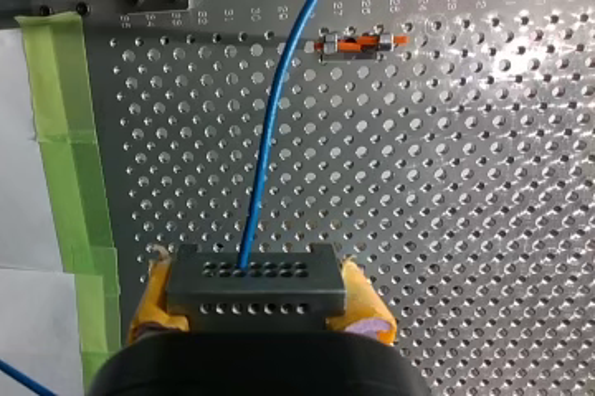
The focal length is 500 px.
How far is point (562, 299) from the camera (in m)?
0.41
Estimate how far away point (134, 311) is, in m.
0.46
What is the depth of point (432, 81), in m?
0.38
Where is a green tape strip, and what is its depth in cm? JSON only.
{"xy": [53, 33], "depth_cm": 38.9}
